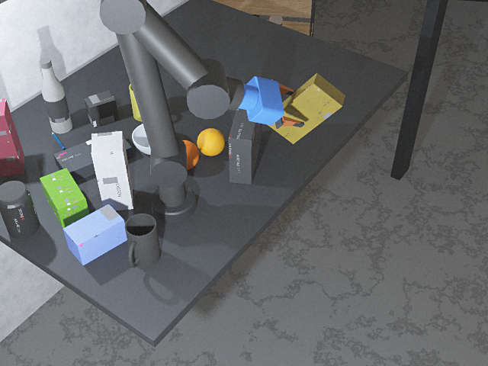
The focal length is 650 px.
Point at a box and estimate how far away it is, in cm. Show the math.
Position in the image: (101, 109)
Edges: (97, 94), (106, 123)
Apparent size = sqrt((106 - 97)**2 + (123 - 94)**2) = 30 px
True size ~ 8.8 cm
Depth = focal length * true size / apparent size = 650 * 8.8 / 30 = 190.7 cm
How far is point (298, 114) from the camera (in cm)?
147.9
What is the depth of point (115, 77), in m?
2.08
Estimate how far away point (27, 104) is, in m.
1.99
